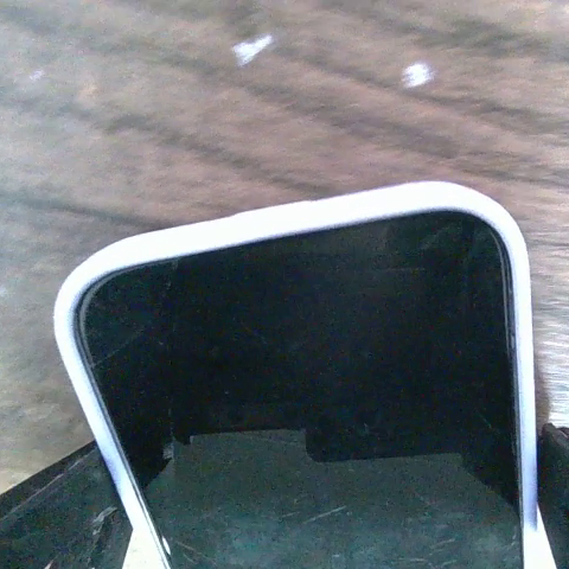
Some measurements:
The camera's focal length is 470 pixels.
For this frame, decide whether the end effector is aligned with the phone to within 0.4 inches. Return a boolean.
False

